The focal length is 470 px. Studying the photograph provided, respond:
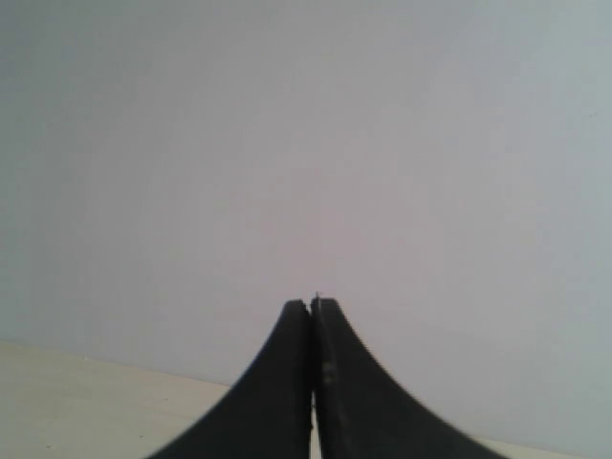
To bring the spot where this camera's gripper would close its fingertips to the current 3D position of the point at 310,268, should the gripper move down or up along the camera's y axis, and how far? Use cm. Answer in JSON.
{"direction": "down", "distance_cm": 5.0}

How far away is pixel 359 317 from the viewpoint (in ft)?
2.16

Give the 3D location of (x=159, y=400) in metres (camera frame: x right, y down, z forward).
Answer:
(-0.187, 0.248, 0.612)

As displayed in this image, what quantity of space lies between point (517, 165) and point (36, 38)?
24.35 inches

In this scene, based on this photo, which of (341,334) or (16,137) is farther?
(16,137)

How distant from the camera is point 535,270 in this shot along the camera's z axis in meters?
0.65

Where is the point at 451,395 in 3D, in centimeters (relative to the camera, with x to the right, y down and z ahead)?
(21.4, 27.2, 69.0)

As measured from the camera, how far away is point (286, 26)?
57.3 centimetres

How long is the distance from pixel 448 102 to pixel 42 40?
50.3cm

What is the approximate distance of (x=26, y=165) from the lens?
1.990 feet

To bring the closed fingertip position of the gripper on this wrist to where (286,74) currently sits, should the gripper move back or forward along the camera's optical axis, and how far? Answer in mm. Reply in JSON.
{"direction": "forward", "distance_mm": 465}

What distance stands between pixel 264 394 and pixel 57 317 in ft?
2.22

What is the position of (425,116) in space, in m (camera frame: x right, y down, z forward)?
(0.153, -0.116, 0.598)

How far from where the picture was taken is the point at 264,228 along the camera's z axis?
2.059 ft

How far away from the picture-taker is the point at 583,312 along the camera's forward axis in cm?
66.3

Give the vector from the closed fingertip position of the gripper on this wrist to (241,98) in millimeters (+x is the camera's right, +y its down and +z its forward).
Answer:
(-80, -170, 471)

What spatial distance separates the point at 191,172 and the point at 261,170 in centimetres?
9.0

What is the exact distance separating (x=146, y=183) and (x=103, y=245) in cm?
10.4

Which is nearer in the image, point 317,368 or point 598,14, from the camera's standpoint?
point 317,368

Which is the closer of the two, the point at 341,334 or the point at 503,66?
the point at 341,334

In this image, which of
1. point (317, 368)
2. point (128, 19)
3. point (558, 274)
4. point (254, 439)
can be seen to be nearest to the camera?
point (254, 439)

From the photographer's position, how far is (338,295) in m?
0.65

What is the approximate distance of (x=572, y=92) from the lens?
23.37 inches

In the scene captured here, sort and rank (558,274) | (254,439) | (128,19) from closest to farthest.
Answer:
(254,439), (128,19), (558,274)

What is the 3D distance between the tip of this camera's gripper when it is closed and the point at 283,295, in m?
0.54

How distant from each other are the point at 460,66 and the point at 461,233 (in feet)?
0.71

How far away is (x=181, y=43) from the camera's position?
0.58 metres
